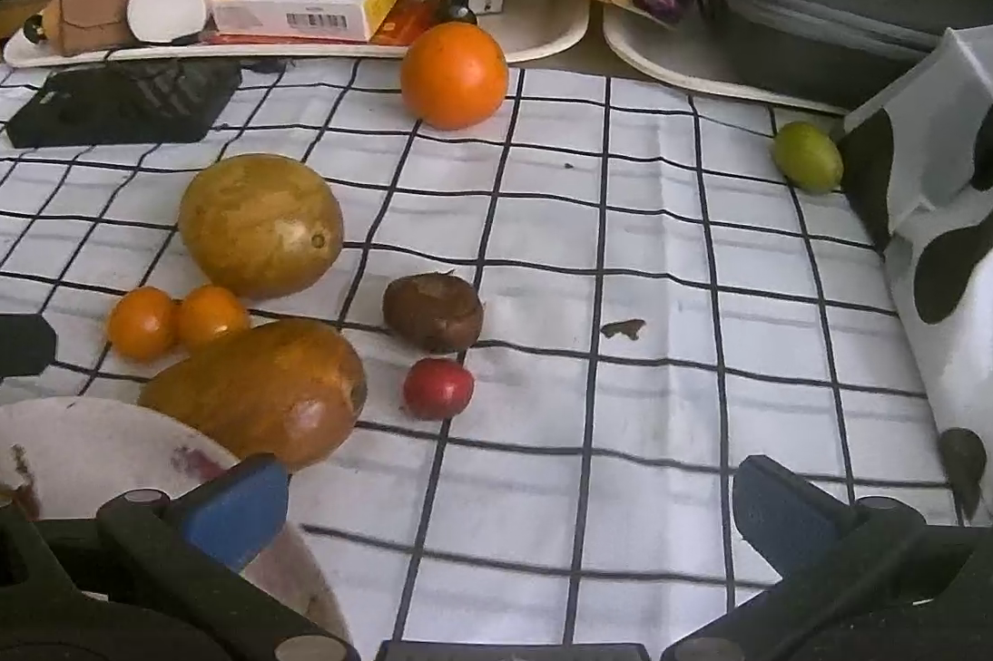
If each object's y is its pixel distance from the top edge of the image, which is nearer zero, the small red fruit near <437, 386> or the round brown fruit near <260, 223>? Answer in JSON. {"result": "the round brown fruit"}
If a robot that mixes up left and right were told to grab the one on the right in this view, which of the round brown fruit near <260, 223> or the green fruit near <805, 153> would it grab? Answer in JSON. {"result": "the round brown fruit"}
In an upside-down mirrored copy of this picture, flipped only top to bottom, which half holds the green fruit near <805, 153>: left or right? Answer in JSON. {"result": "right"}
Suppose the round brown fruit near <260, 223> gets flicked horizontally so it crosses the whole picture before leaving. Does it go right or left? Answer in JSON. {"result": "right"}
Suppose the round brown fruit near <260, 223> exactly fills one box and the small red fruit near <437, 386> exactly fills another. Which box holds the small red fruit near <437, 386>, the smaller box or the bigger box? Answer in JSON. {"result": "the smaller box"}
